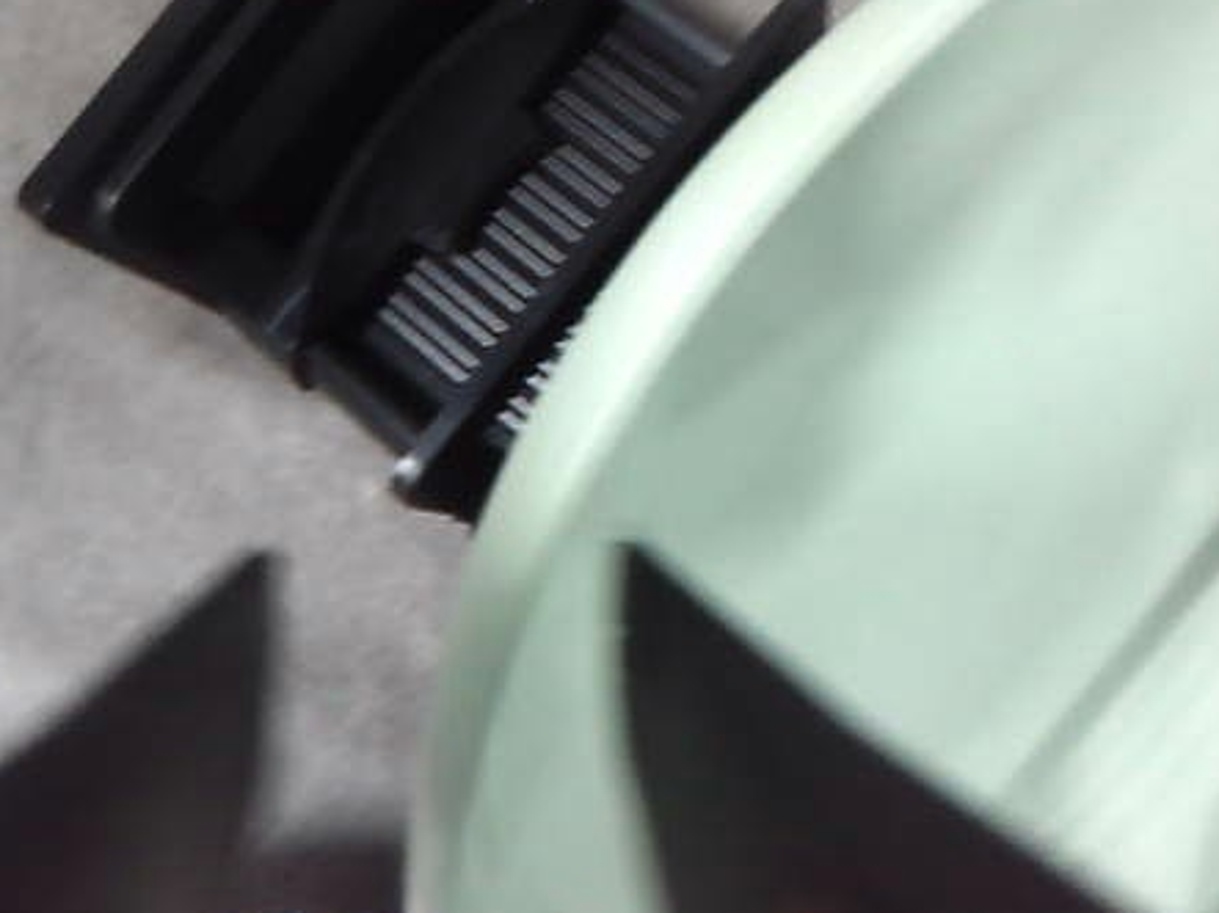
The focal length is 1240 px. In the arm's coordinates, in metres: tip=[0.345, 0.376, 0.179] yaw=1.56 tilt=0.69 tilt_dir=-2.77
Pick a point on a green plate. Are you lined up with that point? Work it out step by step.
Green plate: pixel (914, 462)
Going straight down, the gripper lands at: (640, 606)
Error right in the image ≈ 0.047 m
Error up in the image ≈ 0.017 m
Image right, in the arm's axes = (cos(yaw), sin(yaw)) = (cos(1.56), sin(1.56)) = (0.011, 1.000)
Image up, in the arm's axes = (-sin(yaw), cos(yaw)) = (-1.000, 0.011)
Move = error right × image right + error up × image up = 0.047 × (0.011, 1.000) + 0.017 × (-1.000, 0.011) = (-0.016, 0.047) m
New position = tip + move = (0.345, 0.376) + (-0.016, 0.047) = (0.329, 0.423) m
Length of the move = √((-0.016)² + 0.047²) = 0.050 m
Lined up (within 0.02 m)? 0.050 ≥ 0.02, so no
